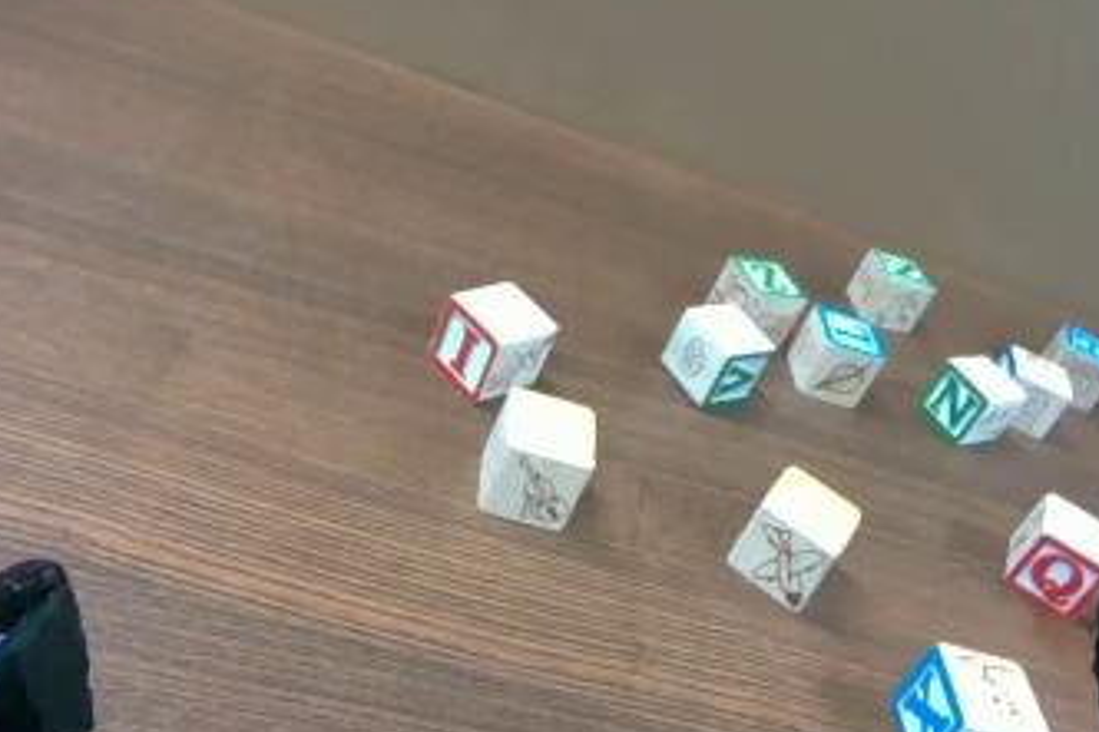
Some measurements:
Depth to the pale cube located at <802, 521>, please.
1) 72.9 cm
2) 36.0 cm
2)

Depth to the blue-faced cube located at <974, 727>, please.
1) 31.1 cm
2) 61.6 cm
1)

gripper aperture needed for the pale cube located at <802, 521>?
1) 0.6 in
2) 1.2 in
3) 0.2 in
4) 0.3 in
2)

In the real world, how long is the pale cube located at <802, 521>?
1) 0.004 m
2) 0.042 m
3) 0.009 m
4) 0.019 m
2)

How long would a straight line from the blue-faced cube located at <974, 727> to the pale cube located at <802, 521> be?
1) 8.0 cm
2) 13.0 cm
1)

